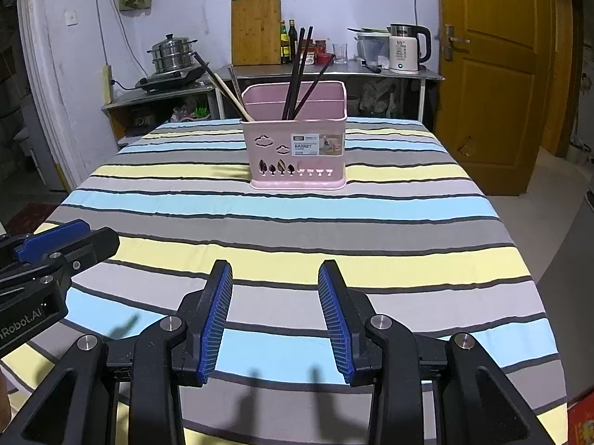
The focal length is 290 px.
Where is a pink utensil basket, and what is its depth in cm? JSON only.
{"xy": [302, 152], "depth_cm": 39.2}
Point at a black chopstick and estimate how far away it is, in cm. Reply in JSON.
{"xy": [294, 112], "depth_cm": 36.1}
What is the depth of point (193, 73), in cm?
140.9
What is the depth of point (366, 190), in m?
0.394
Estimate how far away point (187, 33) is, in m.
1.584
